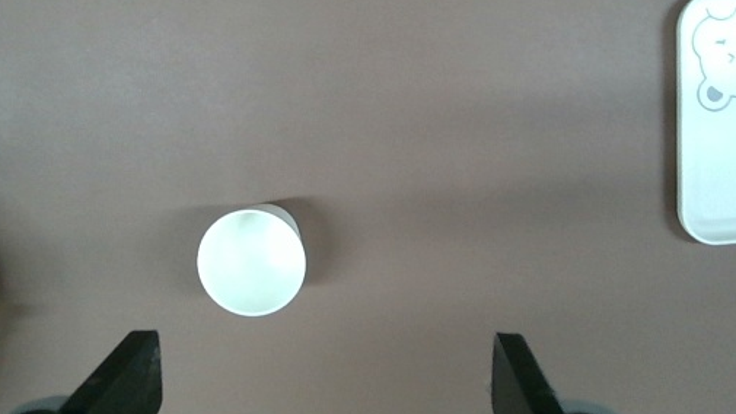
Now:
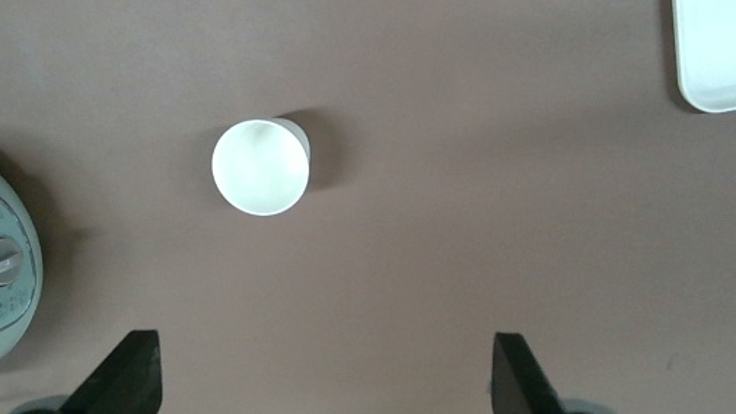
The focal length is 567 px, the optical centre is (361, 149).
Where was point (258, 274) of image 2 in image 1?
[222, 373]
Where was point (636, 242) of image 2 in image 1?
[624, 369]
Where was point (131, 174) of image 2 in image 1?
[94, 248]
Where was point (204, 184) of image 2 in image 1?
[177, 267]
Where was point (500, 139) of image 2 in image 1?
[498, 249]
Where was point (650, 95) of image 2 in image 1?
[649, 220]
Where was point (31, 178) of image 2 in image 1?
out of view
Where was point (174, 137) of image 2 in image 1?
[149, 212]
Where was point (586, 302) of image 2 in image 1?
out of view
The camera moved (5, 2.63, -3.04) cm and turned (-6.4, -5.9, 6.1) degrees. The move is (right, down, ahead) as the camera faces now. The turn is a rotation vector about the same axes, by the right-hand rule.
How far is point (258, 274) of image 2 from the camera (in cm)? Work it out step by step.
Match in image 1: (222, 373)
Lens distortion: small
Corrected for the turn = (222, 373) rotated by (6.4, 5.9, -6.1) degrees = (306, 309)
Parallax in x = 306 - 258 = 48 px
Pixels from centre = 306 - 361 = -55 px
Depth = (focal length * move right - pixels from centre * move ahead) / parallax = (567 * 5 - (-55) * (-3.04)) / 48 = (2835 - 167.2) / 48 = 2667.8 / 48 = 55.6 cm
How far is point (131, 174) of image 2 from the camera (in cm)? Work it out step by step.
Match in image 1: (94, 248)
Lens distortion: small
Corrected for the turn = (94, 248) rotated by (6.4, 5.9, -6.1) degrees = (174, 204)
Parallax in x = 174 - 131 = 43 px
Pixels from centre = 174 - 361 = -187 px
Depth = (focal length * move right - pixels from centre * move ahead) / parallax = (567 * 5 - (-187) * (-3.04)) / 43 = (2835 - 568.48) / 43 = 2266.52 / 43 = 52.7 cm
